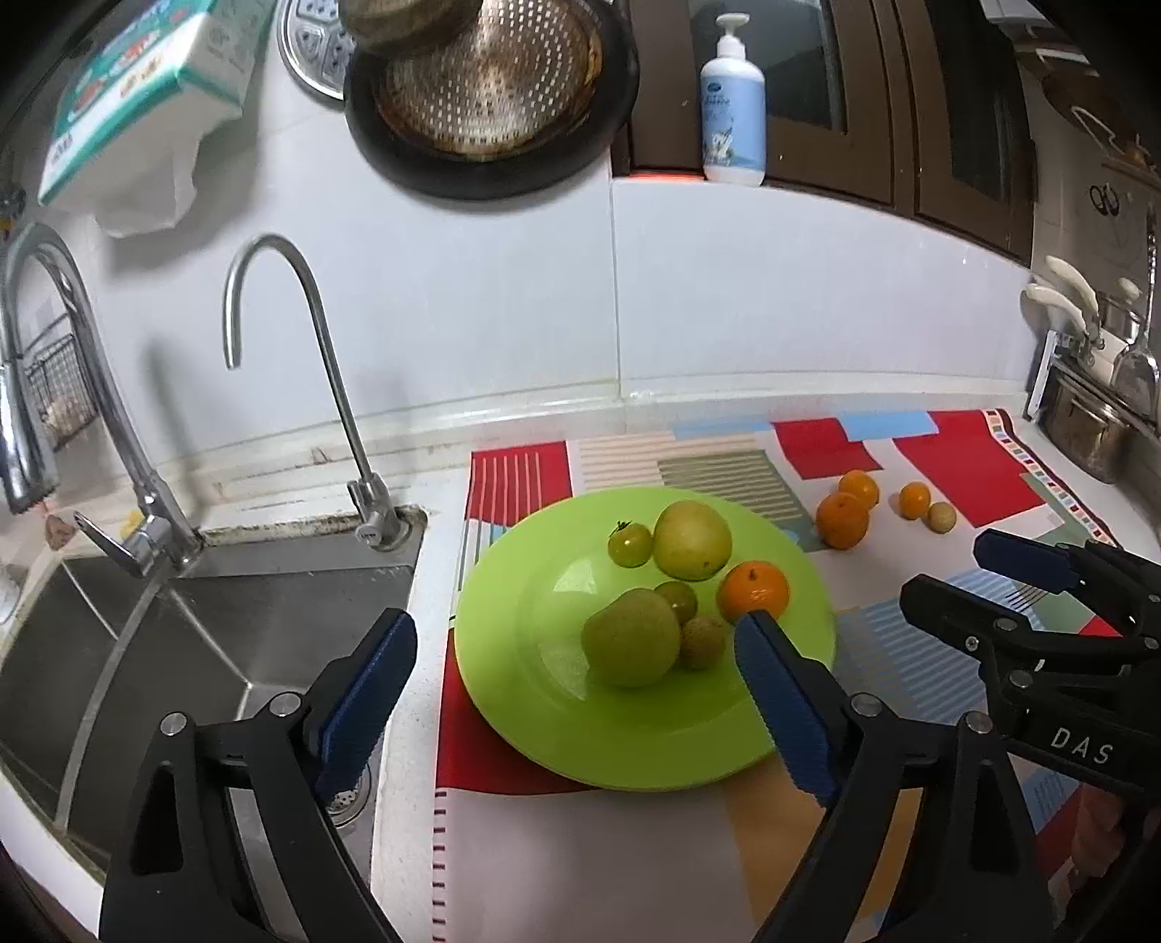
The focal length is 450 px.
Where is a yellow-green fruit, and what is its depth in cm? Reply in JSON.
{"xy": [630, 643], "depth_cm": 20.0}
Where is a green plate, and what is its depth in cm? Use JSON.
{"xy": [691, 728], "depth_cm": 19.0}
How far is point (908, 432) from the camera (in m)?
0.406
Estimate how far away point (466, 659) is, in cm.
22.3
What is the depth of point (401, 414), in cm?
40.1
